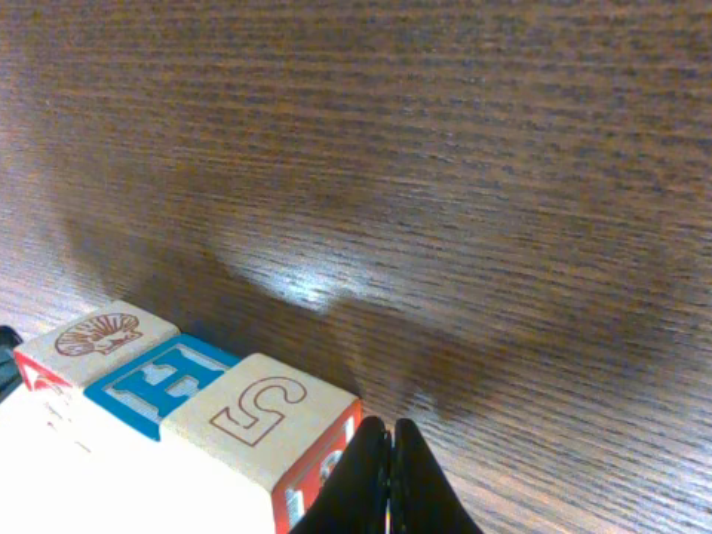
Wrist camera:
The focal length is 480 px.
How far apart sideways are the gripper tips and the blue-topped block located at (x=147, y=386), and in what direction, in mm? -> 57 millimeters left, more or less.
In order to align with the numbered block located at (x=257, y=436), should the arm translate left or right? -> Left!
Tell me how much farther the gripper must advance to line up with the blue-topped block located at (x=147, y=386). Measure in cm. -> 2.1 centimeters forward.
